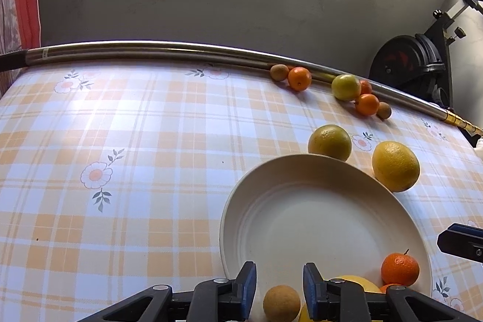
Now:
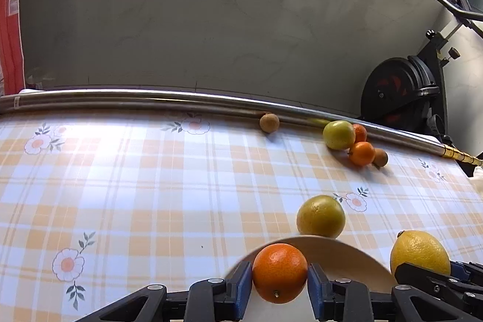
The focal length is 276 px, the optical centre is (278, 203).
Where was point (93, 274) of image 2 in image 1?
[120, 182]
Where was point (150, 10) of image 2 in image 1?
out of view
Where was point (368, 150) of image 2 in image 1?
[373, 101]
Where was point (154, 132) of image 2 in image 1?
[178, 75]
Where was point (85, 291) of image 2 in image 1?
[111, 195]
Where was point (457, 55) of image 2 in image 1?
[462, 34]
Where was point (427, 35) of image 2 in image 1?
[434, 15]
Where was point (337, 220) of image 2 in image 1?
[344, 145]
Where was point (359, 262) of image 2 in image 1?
[364, 183]
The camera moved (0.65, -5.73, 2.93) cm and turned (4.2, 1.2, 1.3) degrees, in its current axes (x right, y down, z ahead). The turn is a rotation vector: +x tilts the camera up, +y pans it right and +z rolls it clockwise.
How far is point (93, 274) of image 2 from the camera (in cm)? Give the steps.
In image 1: (120, 182)
Lens distortion: too large to triangulate
Depth ~ 18.0 cm
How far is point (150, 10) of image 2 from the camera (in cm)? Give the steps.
In image 1: out of view, so can't triangulate
Depth ~ 89.6 cm
